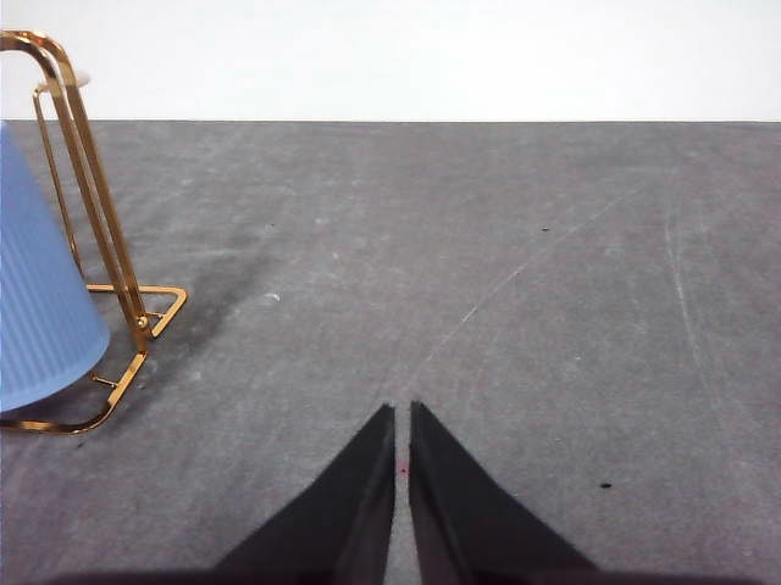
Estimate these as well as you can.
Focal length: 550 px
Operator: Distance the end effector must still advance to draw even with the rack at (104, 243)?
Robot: 6.6 inches
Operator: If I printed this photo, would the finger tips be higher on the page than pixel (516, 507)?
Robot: yes
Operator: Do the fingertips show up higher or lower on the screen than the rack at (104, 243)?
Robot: lower
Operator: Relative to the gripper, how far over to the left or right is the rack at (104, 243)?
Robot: left by 6.0 inches
